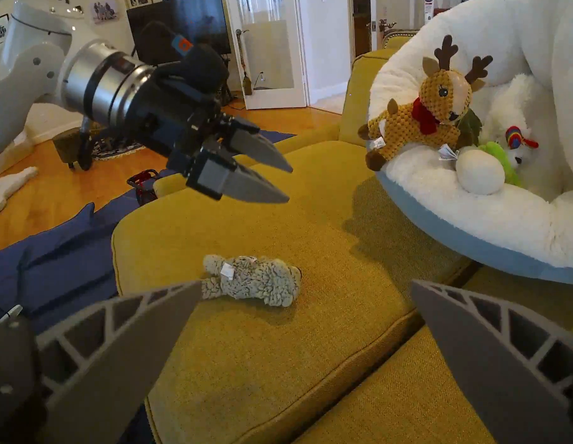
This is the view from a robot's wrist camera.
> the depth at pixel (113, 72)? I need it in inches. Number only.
10.1
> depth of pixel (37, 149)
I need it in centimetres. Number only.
391.7
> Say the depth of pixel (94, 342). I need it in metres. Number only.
0.075
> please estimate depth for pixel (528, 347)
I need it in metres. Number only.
0.066
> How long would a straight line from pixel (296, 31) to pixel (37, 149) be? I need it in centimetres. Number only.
383.6
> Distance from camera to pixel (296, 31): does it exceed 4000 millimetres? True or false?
false
